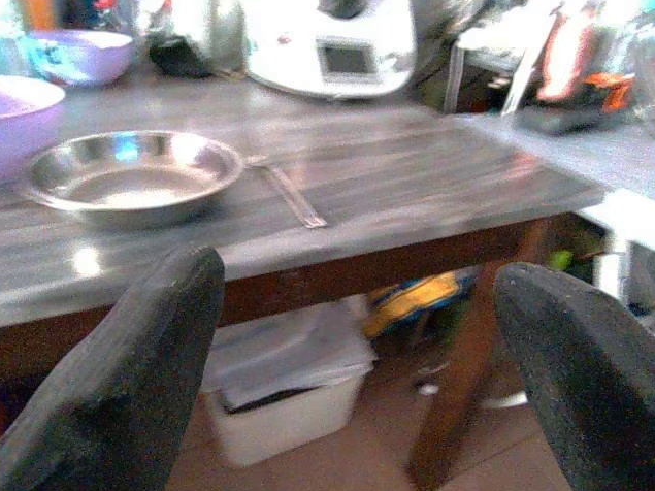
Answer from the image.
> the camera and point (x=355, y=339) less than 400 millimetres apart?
Nope.
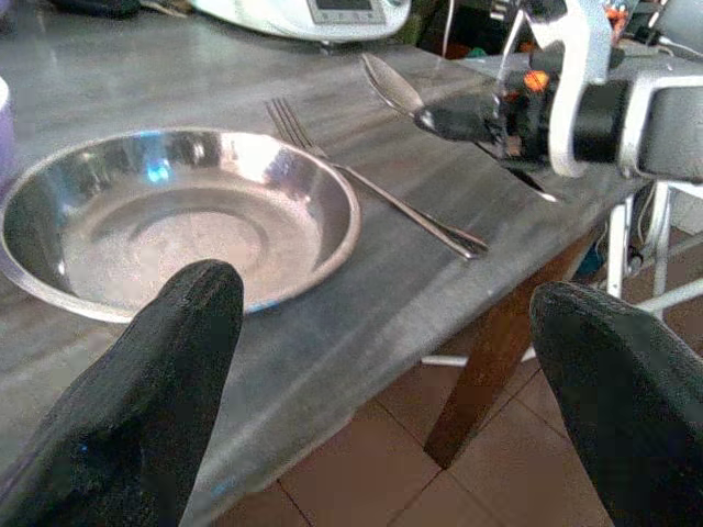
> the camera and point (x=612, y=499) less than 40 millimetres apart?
Nope.
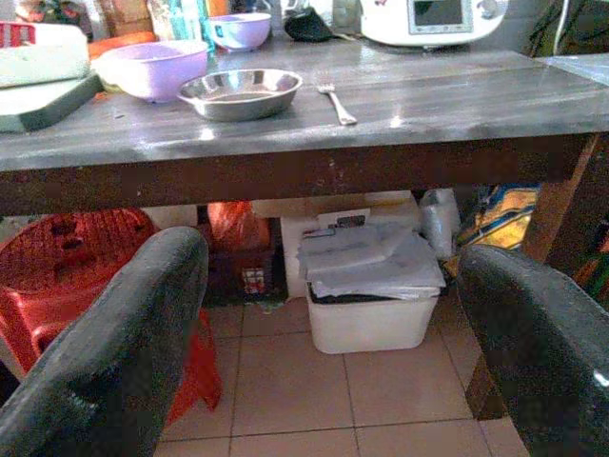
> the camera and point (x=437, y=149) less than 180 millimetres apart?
Nope.
